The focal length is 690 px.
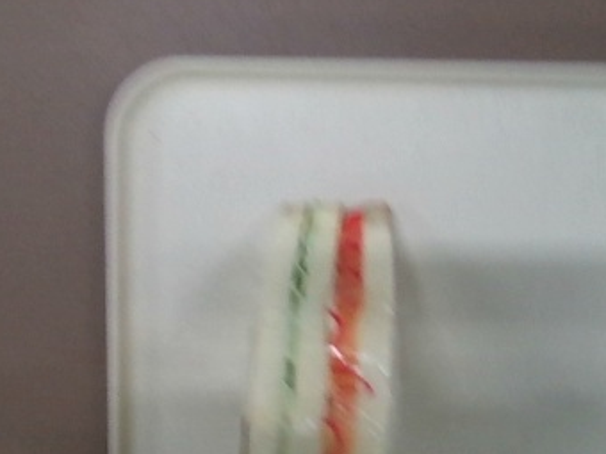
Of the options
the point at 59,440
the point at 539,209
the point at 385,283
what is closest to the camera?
the point at 385,283

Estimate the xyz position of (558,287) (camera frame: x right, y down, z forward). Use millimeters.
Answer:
(109, 26, 301)

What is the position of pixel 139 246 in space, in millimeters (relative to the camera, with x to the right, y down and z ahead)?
(-74, 9, 311)

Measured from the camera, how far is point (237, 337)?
1.026 feet

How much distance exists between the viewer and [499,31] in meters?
0.292

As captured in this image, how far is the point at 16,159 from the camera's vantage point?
0.312m

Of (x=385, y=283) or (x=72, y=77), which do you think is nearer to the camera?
(x=385, y=283)

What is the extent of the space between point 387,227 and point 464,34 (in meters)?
0.084

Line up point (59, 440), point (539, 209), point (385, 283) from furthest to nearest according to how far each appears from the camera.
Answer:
point (59, 440) > point (539, 209) > point (385, 283)

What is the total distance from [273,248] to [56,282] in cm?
10.7

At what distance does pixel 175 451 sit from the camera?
321mm

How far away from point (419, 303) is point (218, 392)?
10.1 cm

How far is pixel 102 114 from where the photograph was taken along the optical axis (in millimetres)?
307

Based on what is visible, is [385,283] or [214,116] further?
[214,116]

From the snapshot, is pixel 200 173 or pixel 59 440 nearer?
pixel 200 173

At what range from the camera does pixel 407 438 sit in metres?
0.313

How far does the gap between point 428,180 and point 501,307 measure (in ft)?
0.208

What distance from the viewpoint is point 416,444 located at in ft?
1.026

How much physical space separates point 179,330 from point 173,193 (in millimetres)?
63

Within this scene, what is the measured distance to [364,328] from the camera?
260mm

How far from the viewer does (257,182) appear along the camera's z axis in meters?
0.304

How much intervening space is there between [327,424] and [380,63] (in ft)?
0.494

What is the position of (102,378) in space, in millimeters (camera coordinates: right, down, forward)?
(-96, 73, 322)
